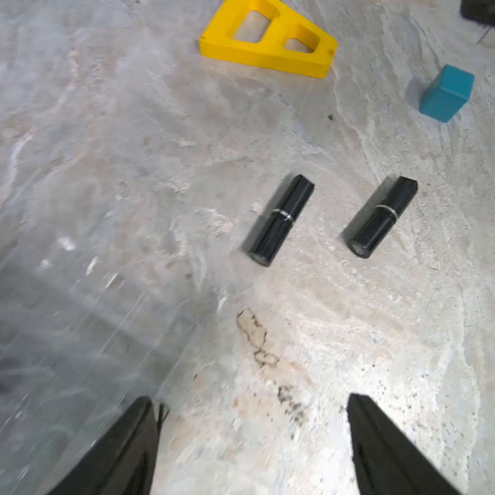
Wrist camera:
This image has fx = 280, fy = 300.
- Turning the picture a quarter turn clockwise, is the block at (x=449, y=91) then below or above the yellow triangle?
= below
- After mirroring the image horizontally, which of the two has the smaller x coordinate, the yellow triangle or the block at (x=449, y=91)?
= the block
